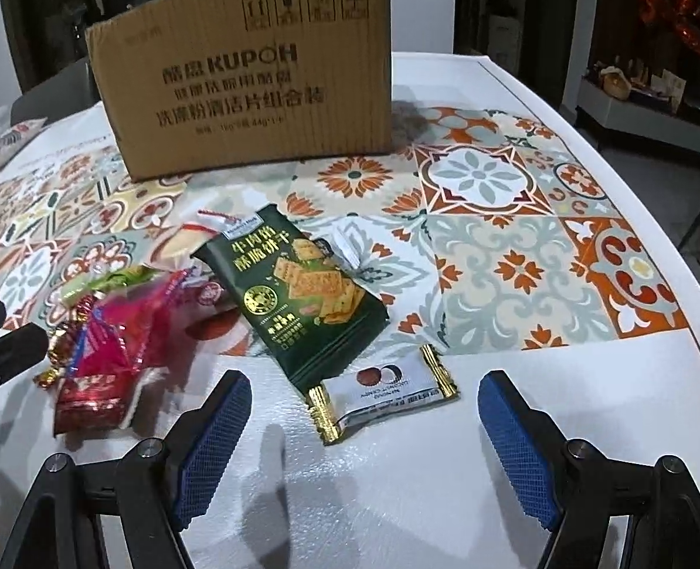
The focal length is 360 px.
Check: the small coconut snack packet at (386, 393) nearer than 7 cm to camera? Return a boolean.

False

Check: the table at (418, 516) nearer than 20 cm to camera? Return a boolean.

True

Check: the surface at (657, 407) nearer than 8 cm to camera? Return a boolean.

False

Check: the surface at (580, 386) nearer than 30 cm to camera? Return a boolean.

True

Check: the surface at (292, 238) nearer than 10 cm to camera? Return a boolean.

False

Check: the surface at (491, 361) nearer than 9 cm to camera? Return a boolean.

False

